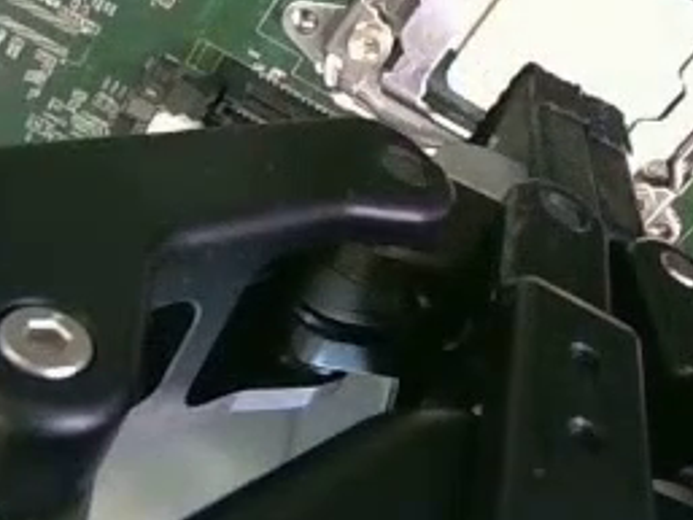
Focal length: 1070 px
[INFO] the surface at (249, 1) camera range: 21.8 cm
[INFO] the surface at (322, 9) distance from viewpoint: 21.7 cm
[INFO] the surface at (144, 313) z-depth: 8.3 cm
